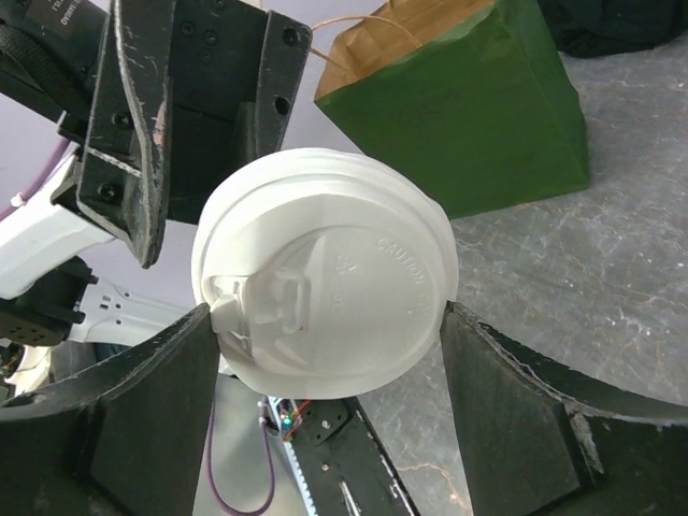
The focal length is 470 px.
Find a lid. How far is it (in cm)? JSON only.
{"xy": [327, 263], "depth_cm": 13.6}
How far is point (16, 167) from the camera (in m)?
0.654
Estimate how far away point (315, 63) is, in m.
0.759
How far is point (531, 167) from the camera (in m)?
0.528
